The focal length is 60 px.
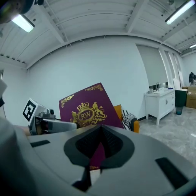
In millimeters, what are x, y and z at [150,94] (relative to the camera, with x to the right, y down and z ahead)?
(1311, -87, 1128)

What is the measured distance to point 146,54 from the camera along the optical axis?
1356 mm

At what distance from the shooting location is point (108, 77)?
4.462ft

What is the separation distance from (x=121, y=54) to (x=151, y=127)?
2.081 m

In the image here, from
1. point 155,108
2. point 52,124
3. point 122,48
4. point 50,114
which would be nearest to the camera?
point 52,124

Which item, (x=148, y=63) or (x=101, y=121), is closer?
(x=101, y=121)

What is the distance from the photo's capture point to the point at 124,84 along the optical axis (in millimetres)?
1357

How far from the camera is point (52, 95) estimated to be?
1.476 m

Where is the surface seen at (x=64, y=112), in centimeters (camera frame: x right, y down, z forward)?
(-10.6, 4.6, 16.4)

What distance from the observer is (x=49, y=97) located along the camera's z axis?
1.488 m

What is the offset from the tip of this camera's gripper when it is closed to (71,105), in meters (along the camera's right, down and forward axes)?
(-0.081, -0.027, 0.058)

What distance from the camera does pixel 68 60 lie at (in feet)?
4.456

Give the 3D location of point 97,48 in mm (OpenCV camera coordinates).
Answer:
(-26, -1349, 1293)

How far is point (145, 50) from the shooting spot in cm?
134.0

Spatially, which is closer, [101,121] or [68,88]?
[101,121]

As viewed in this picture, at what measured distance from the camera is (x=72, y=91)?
4.709ft

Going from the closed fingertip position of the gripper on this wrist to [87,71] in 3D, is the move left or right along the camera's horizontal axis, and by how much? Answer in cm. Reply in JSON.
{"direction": "left", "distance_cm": 28.3}

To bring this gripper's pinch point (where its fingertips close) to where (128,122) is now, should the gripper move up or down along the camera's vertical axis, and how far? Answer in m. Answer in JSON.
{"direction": "down", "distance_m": 0.409}

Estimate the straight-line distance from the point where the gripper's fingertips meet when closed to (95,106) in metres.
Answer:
0.051

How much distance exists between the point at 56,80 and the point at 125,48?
218.0 centimetres

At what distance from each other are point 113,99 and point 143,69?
4.141 ft

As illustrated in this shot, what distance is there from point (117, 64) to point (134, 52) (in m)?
0.787

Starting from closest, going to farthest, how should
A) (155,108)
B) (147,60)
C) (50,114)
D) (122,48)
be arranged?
1. (50,114)
2. (155,108)
3. (122,48)
4. (147,60)

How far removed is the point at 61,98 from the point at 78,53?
134.6 cm

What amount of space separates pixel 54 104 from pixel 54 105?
0.077ft

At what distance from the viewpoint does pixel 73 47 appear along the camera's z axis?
1315 millimetres
